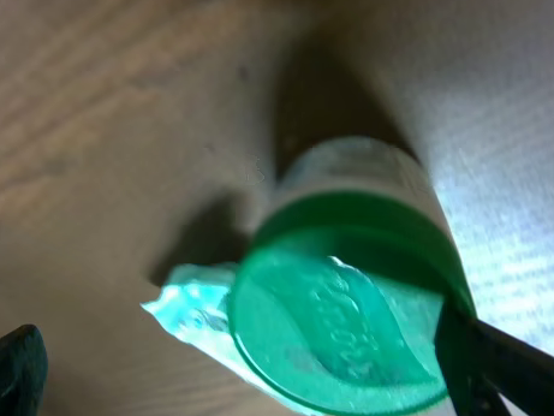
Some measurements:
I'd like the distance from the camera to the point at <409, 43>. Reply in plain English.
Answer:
From where the picture was taken, the point at <409, 43> is about 0.151 meters away.
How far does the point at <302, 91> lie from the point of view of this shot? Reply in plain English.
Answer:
The point at <302, 91> has a depth from the camera of 0.165 meters.
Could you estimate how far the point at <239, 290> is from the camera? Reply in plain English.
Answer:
Seen from the camera, the point at <239, 290> lies at a depth of 0.103 meters.
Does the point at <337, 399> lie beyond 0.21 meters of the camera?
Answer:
no
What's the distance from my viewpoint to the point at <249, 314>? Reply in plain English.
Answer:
From the look of it, the point at <249, 314> is 0.105 meters from the camera.
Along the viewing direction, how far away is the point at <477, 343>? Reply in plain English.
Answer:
From the look of it, the point at <477, 343> is 0.085 meters from the camera.
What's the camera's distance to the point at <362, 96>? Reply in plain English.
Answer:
The point at <362, 96> is at a depth of 0.161 meters.
